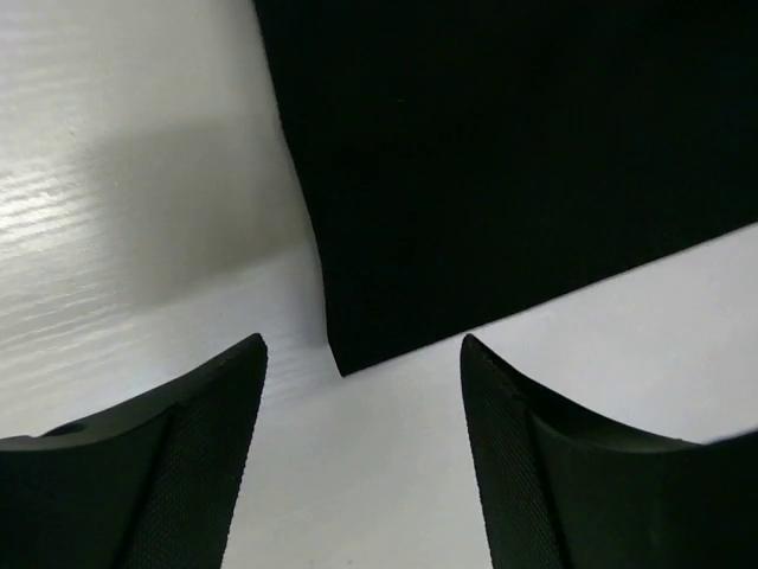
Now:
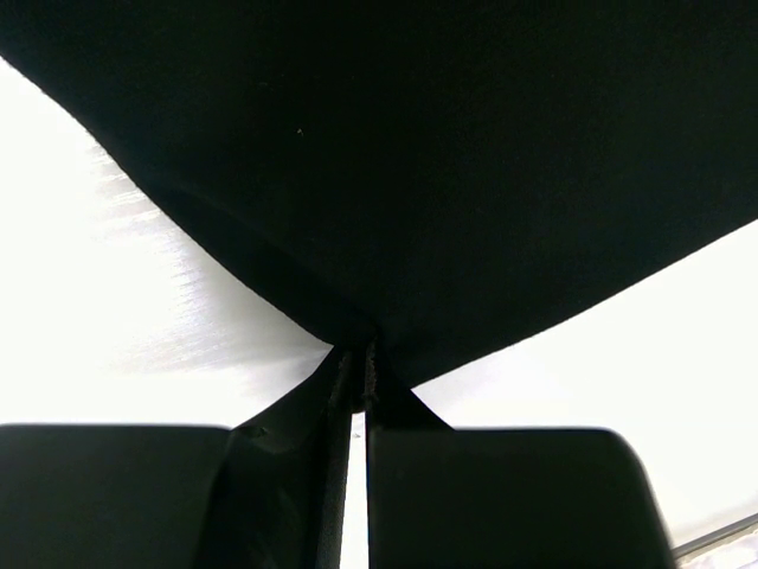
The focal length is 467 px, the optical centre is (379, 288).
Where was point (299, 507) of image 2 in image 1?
on the gripper
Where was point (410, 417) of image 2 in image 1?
on the gripper
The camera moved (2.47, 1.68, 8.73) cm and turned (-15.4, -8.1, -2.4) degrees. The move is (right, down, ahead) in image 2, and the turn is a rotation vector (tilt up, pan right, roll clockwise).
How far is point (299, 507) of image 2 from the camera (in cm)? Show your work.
In image 1: it moves with the camera, so can't triangulate
Estimated depth ≈ 5.4 cm
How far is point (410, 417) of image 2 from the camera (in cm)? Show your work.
In image 1: it moves with the camera, so can't triangulate
Estimated depth ≈ 8.2 cm
